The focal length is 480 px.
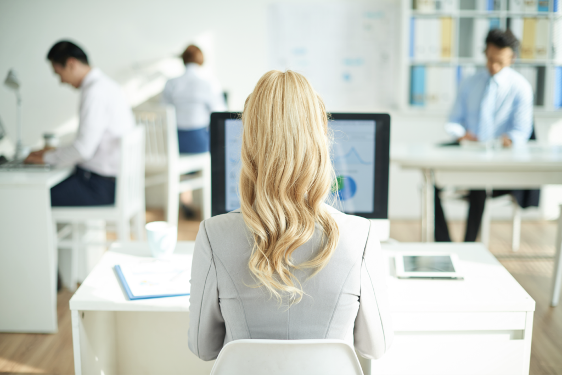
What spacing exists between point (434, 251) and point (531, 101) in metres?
1.96

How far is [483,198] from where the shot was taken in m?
2.87

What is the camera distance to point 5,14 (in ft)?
12.5

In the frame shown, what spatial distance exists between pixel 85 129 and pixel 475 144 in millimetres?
2167

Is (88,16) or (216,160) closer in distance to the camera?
(216,160)

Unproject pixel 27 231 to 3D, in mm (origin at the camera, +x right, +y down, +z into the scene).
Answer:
(-1092, 189, 2045)

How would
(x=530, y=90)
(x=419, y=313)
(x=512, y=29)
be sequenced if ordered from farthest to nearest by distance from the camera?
1. (x=512, y=29)
2. (x=530, y=90)
3. (x=419, y=313)

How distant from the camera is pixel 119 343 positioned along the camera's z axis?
5.01 ft

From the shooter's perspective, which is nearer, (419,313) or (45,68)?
(419,313)

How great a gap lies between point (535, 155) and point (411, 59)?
144 centimetres

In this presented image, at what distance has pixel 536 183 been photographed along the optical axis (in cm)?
242

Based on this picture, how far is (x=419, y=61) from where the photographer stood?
3652 mm

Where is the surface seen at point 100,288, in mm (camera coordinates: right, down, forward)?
(-440, 246, 1155)

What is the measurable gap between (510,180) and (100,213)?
208cm

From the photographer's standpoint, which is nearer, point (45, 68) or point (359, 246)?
point (359, 246)

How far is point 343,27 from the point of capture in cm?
384

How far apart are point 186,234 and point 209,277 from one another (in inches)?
104

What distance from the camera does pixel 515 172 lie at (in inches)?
95.4

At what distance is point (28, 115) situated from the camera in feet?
12.8

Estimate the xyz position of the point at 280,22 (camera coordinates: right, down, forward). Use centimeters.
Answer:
(0, -133, 383)

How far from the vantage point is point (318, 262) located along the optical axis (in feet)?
2.76

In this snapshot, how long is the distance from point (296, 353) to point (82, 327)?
633 millimetres

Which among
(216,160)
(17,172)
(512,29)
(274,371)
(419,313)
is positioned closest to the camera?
(274,371)
